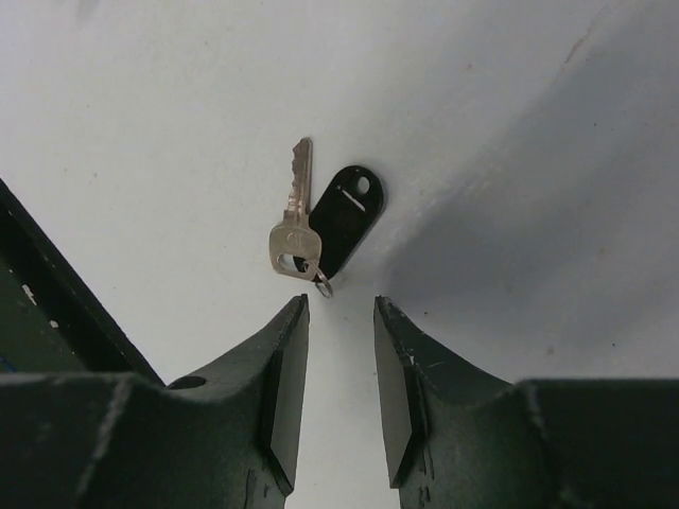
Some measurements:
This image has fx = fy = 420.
depth at point <134, 172>: 196 mm.
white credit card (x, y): No white credit card in view.
straight-line distance point <365, 407> to point <226, 124>: 129 mm.
can see the key: Y.
